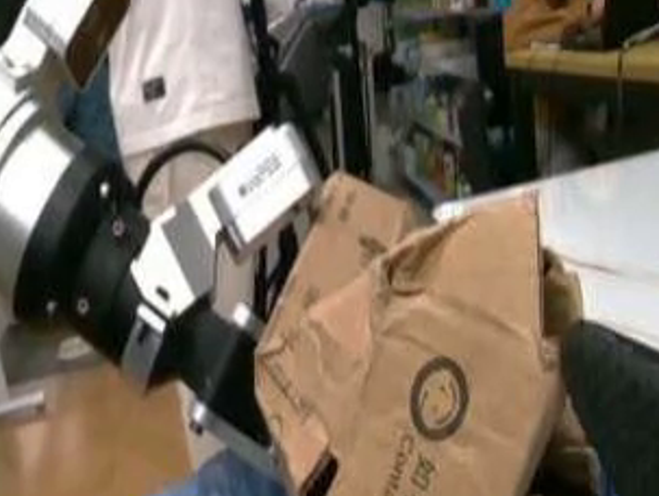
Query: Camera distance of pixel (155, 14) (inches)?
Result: Looks like 51.5 in.
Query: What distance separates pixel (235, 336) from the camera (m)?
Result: Its depth is about 0.282 m.
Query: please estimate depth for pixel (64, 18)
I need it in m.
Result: About 0.289 m.
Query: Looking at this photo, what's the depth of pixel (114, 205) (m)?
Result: I'd say 0.284 m.
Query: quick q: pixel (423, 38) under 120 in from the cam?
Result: Nope
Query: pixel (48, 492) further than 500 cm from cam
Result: Nope
